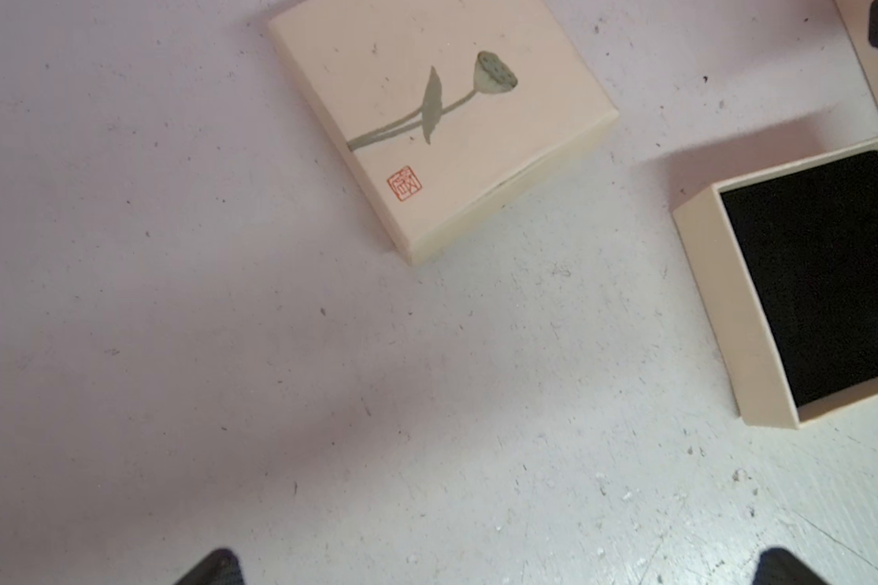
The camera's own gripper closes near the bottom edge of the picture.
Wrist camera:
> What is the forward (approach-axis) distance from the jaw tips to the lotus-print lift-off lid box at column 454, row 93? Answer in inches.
4.8
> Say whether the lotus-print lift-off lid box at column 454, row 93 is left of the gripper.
Yes
